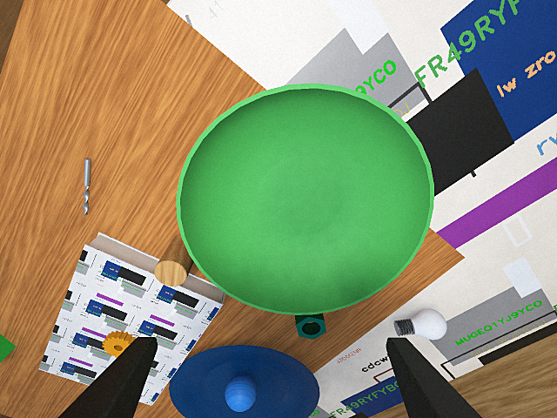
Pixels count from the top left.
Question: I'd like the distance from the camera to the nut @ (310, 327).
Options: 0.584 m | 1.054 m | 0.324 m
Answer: 0.324 m

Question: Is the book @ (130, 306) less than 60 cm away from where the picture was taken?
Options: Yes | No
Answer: Yes

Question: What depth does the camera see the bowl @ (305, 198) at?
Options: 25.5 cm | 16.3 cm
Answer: 25.5 cm

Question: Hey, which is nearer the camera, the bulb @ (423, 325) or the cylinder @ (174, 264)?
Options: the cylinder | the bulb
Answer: the cylinder

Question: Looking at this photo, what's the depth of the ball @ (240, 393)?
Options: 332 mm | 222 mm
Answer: 332 mm

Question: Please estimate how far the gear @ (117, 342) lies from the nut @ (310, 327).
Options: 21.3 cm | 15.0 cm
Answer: 21.3 cm

